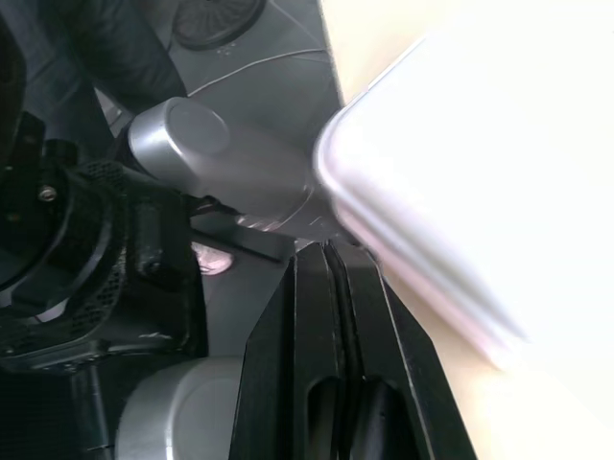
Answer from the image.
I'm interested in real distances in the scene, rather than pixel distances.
Point (498, 375) and point (139, 395) are 19.9 cm apart.
The distance from the camera to point (370, 304) comes out to 6.7 cm.
In this photo, of point (339, 347) and point (156, 172), the more distant one is point (156, 172).
The range from the camera to point (498, 375) is 12.5 cm.
From the camera's viewpoint, the farther of point (367, 290) and point (108, 233) is point (108, 233).
Seen from the camera, point (139, 395) lies at a depth of 22.7 cm.
The segment joining point (370, 304) and point (108, 233) has a length of 18.9 cm.
